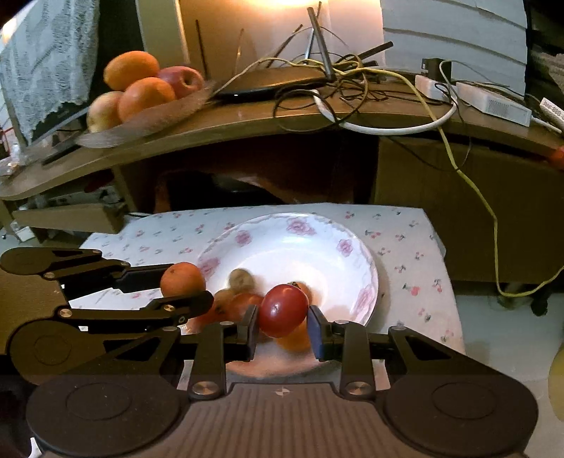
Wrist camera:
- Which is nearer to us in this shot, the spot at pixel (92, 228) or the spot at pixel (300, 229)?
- The spot at pixel (300, 229).
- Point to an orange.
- (182, 278)
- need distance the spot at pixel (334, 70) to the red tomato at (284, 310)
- About 409mm.
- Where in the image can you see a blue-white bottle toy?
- I don't see a blue-white bottle toy.
